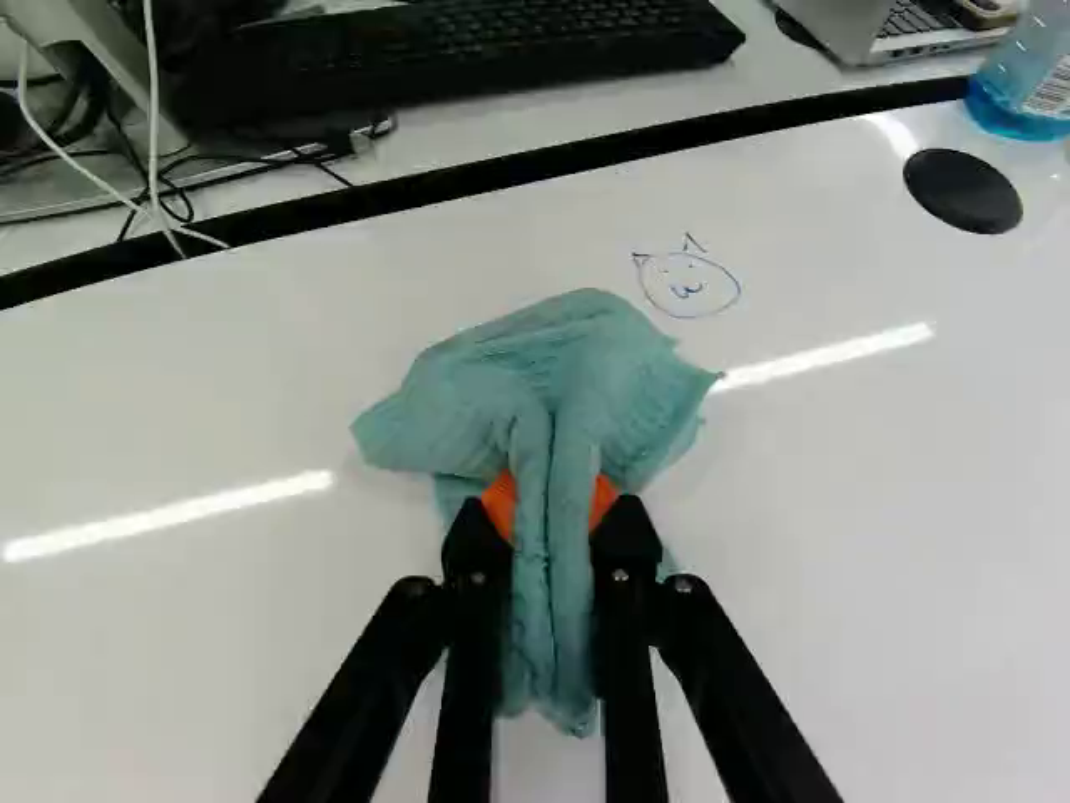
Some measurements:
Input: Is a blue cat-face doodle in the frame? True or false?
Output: true
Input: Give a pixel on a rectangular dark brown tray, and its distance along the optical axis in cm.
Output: not in view
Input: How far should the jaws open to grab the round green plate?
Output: no round green plate visible
